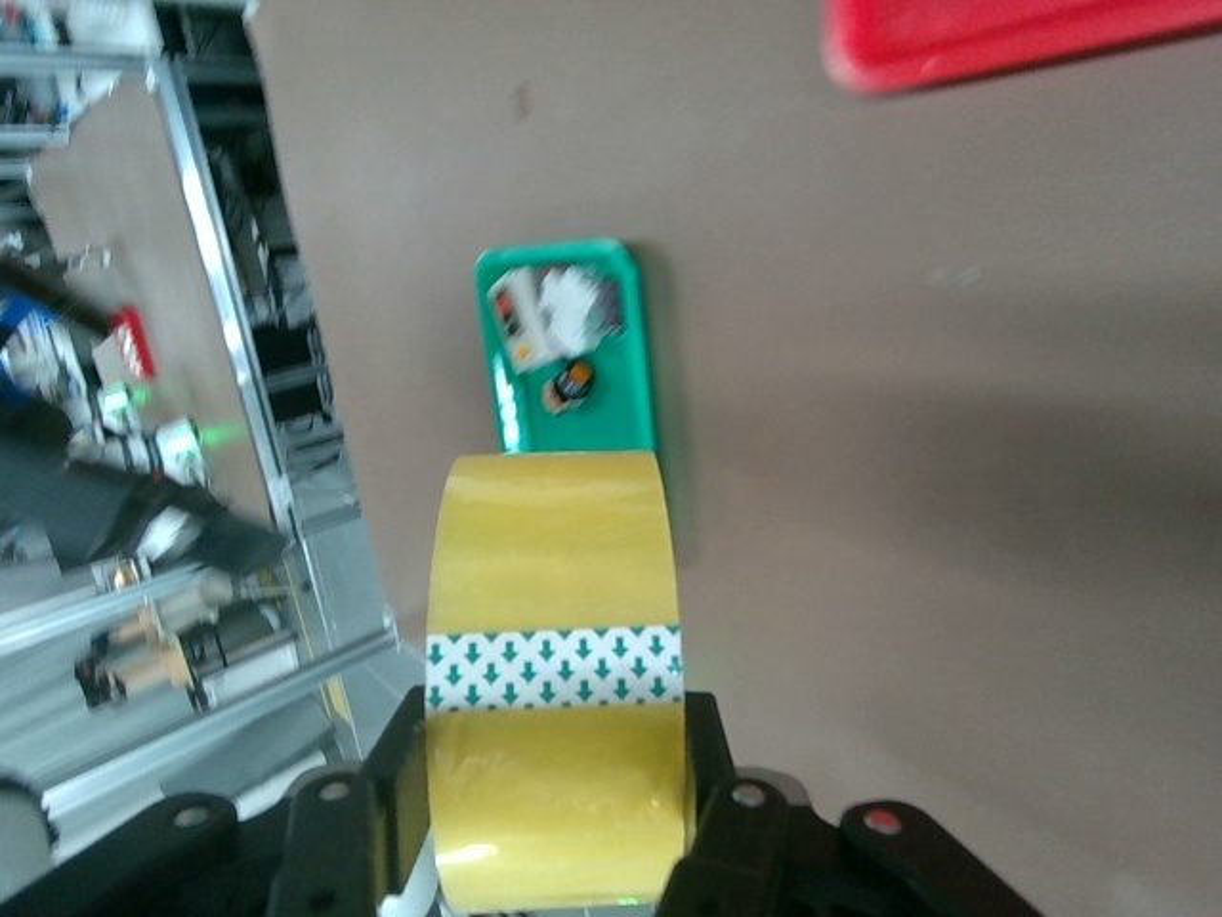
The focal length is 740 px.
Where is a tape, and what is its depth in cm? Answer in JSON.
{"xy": [554, 677], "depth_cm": 14.1}
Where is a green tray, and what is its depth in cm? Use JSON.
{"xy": [613, 421], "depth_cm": 78.1}
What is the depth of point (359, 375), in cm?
127.2
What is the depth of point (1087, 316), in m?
0.439
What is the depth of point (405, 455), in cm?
122.7
